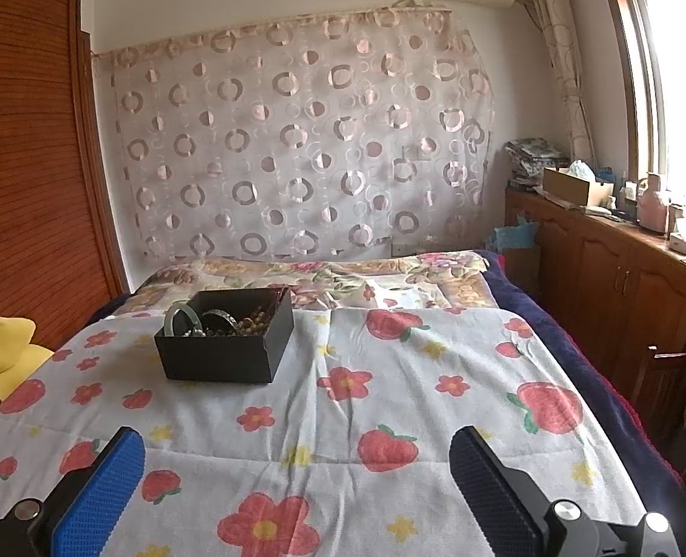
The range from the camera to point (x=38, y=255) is 0.86 metres.
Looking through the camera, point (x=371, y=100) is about 1.97 metres away.
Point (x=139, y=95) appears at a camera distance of 1.84 metres.
